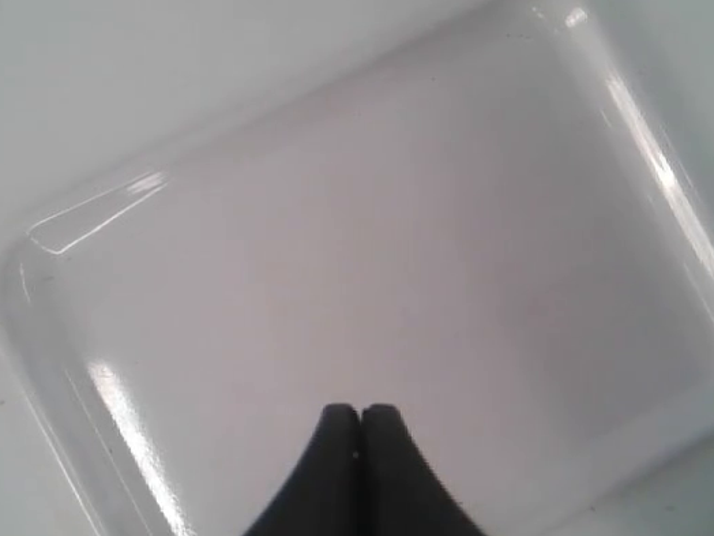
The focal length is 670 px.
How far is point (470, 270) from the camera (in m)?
0.272
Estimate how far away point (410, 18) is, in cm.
27.4
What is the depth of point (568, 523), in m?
0.272
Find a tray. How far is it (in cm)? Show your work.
Pixel: (394, 251)
Edge pixels: (69, 466), (695, 191)
Apparent span = sqrt((695 - 69)^2 + (466 - 191)^2) = 684 px
True span: about 27.2 cm
Distance from the camera = focal length * true span / apparent span = 670 * 27.2 / 684 = 26.6 cm
